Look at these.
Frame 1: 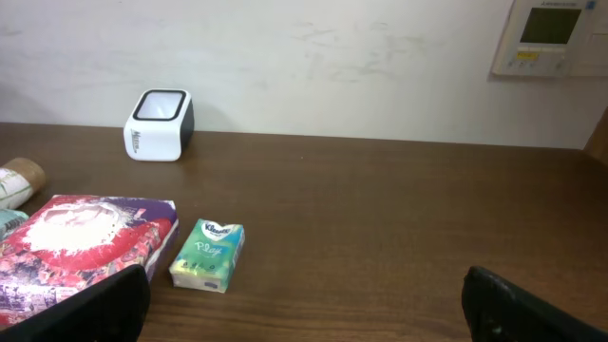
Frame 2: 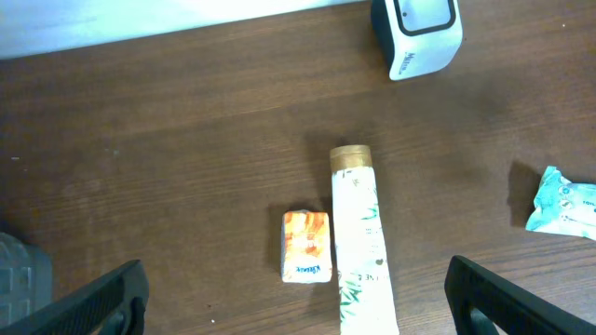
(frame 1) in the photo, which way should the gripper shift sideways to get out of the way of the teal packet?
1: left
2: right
2

